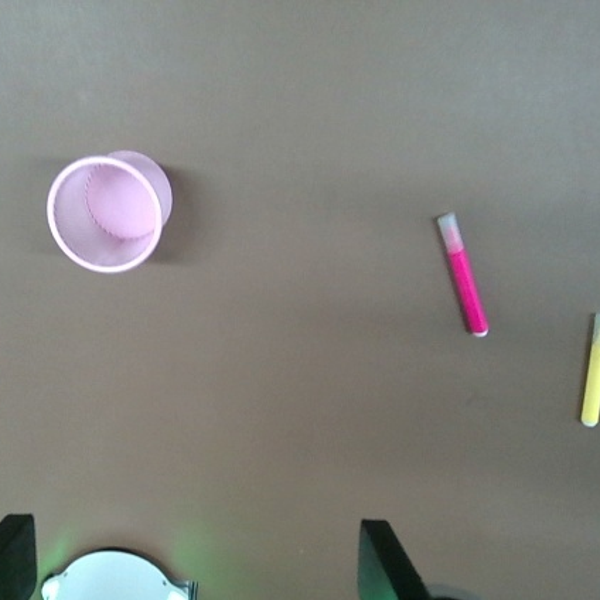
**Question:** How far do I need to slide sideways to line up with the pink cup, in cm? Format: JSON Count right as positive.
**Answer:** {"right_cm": -10.6}

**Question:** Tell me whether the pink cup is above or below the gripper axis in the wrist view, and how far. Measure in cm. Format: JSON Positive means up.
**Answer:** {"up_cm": 15.5}

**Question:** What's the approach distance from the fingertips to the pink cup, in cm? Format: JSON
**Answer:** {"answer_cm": 36.4}

